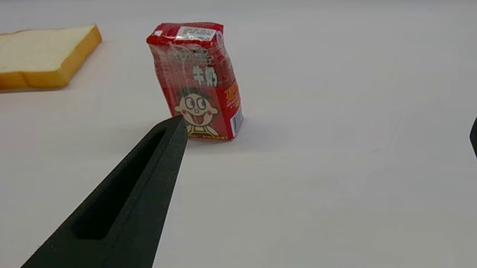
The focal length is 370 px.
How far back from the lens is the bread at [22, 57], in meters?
approx. 0.382m
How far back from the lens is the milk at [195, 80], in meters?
approx. 0.255m
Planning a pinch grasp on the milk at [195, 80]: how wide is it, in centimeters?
approx. 5.2cm
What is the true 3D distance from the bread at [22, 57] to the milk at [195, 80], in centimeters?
approx. 25.3cm
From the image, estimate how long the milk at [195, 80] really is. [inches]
approx. 3.4in
